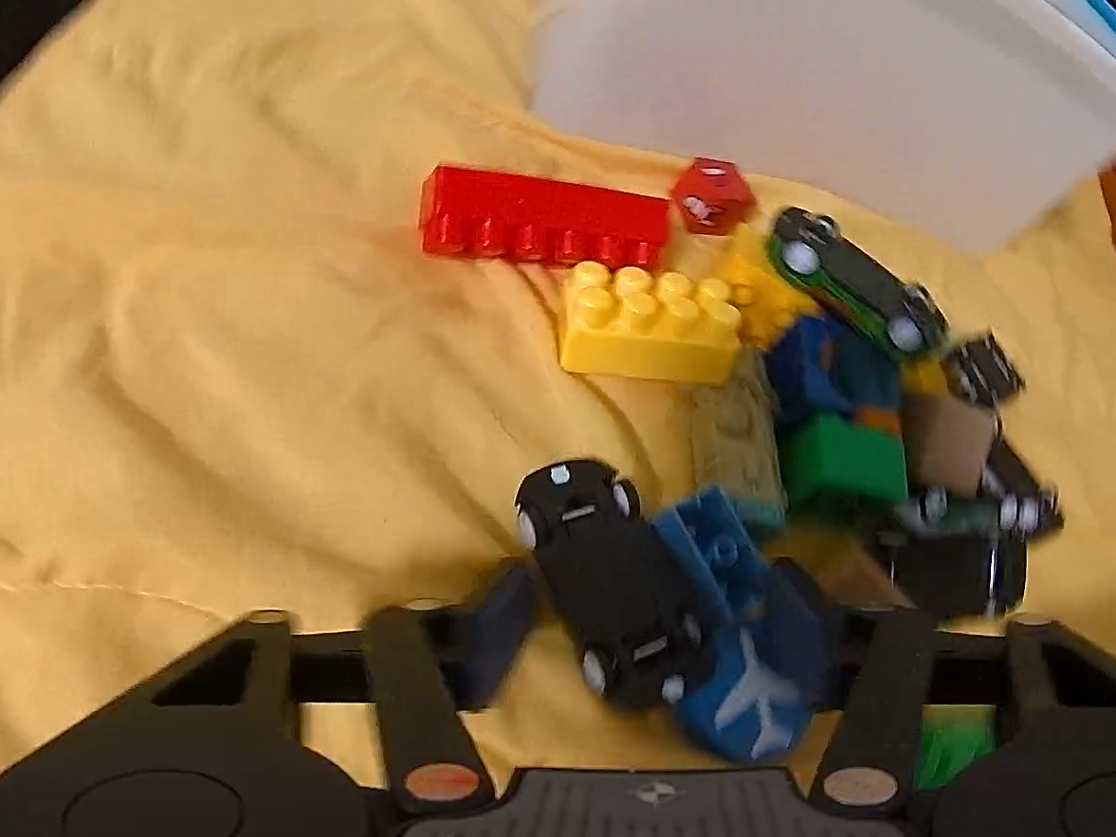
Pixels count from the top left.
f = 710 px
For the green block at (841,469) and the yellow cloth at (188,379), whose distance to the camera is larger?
the green block

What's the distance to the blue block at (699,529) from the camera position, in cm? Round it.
17 cm

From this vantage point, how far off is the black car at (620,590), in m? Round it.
0.16 m

